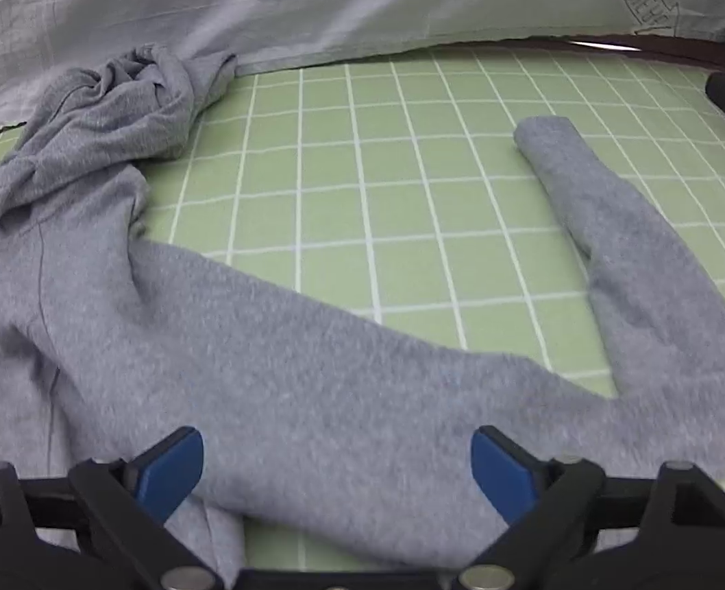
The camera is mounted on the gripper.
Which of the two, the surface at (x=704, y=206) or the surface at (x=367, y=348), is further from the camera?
surface at (x=704, y=206)

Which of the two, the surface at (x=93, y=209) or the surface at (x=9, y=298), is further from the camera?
surface at (x=93, y=209)

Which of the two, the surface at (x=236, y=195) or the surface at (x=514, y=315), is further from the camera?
surface at (x=236, y=195)

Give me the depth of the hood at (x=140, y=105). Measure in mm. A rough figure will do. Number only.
314

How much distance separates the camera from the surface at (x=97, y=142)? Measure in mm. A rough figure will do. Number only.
282

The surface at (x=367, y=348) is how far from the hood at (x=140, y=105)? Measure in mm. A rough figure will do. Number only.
238

